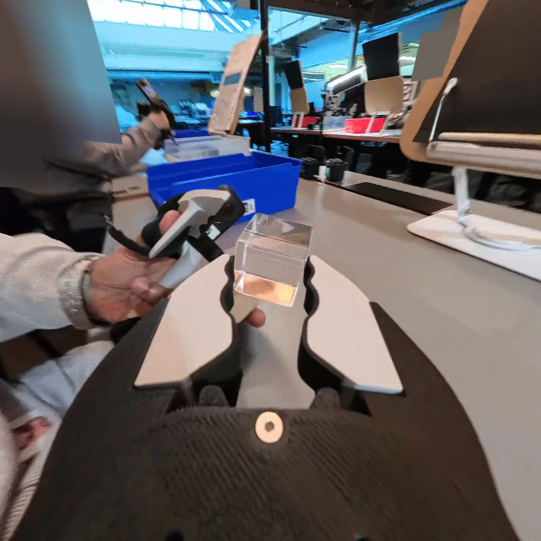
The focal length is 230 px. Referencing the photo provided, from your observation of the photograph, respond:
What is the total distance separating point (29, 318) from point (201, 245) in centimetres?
18.5

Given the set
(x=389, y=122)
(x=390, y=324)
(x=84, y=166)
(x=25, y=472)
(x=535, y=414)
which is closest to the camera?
(x=390, y=324)

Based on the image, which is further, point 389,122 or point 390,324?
point 389,122

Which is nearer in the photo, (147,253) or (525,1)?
(147,253)

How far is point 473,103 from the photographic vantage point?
303 millimetres

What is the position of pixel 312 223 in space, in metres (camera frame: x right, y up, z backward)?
(0.086, 0.096, -0.465)

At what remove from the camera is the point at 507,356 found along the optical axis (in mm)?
207

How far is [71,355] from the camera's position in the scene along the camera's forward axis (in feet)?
1.05

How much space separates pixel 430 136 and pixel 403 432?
0.42 metres

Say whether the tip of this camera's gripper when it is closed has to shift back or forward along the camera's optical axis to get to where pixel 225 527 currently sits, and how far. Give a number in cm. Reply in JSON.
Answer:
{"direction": "back", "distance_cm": 10.8}

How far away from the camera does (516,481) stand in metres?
0.14

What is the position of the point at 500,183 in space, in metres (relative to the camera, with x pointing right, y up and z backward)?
(1.861, 0.702, -1.834)

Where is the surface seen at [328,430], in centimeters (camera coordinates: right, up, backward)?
(1.3, -3.5, -5.0)

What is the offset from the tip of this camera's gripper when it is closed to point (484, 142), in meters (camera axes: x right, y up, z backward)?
(0.277, 0.158, -0.148)

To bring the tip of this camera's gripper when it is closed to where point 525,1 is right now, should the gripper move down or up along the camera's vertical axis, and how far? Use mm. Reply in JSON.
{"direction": "up", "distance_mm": 316}

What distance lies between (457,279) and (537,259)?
13.5 cm

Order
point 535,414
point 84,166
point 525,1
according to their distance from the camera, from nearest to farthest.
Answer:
point 535,414
point 525,1
point 84,166

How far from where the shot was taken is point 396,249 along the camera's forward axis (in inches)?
14.50

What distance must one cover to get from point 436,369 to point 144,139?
1.10 metres

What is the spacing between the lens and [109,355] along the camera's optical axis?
0.07 meters

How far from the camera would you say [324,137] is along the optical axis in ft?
7.42

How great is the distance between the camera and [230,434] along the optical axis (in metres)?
0.05

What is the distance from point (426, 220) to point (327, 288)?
1.485 ft

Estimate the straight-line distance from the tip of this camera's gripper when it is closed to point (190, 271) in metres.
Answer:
0.11

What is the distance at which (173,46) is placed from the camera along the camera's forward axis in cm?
479.7

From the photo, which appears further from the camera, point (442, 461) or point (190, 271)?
point (190, 271)

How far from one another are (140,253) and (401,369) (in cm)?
18.5
